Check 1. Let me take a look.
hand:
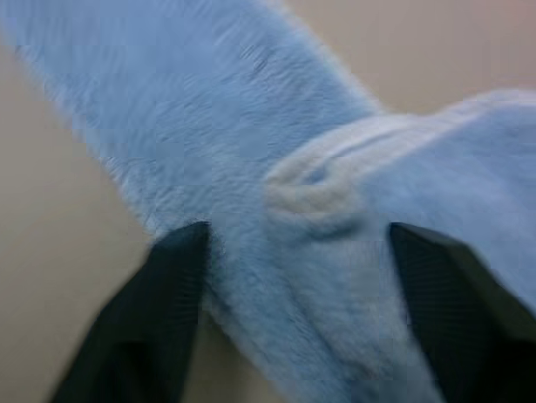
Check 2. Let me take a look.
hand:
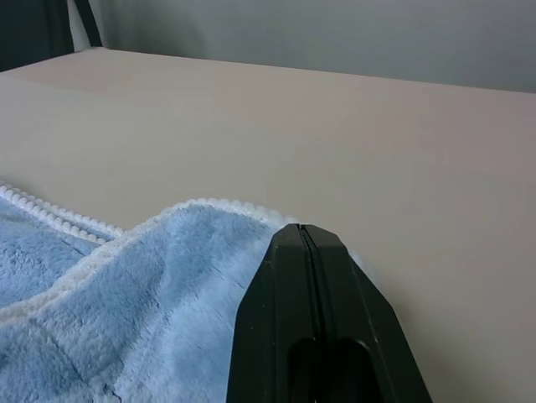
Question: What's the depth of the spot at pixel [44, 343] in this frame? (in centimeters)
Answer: ~9.2 cm

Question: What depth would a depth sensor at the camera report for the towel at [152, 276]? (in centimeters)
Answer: ~10.9 cm

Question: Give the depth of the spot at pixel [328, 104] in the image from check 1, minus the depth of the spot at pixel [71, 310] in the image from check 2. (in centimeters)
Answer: 3.1 cm

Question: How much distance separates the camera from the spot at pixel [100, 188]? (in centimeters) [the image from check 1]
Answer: ~10.3 cm

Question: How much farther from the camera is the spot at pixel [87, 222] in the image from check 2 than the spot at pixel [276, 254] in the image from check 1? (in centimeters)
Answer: 6.8 cm

